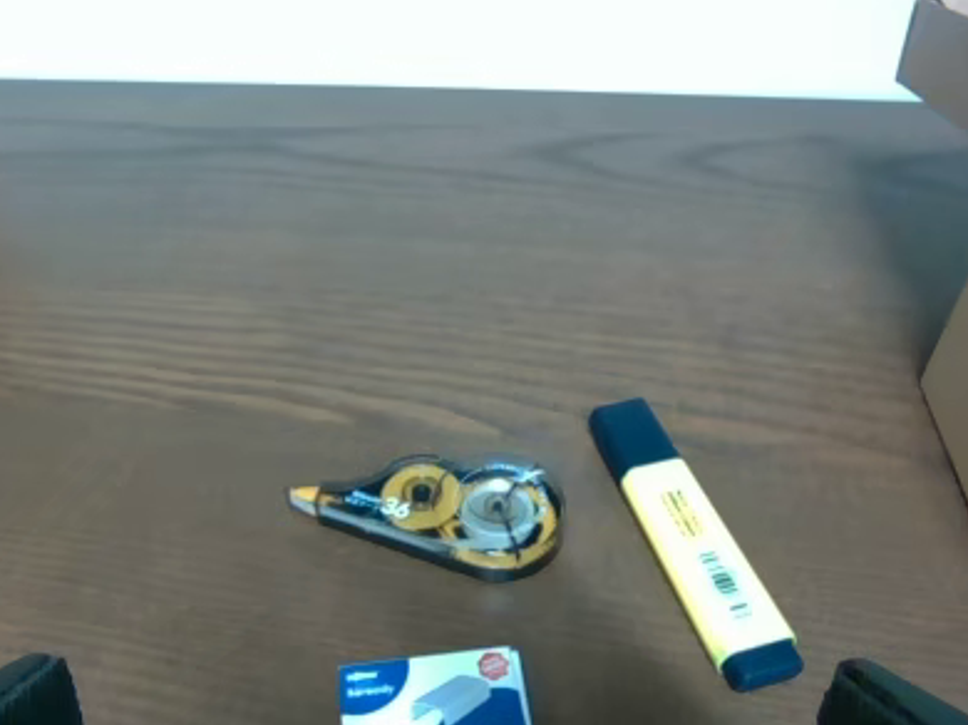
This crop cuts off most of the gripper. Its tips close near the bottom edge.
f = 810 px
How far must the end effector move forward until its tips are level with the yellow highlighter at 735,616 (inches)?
4.8in
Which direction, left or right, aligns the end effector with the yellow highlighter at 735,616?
right
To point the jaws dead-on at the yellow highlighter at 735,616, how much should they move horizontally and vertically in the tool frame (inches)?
right 3.5in and down 3.5in
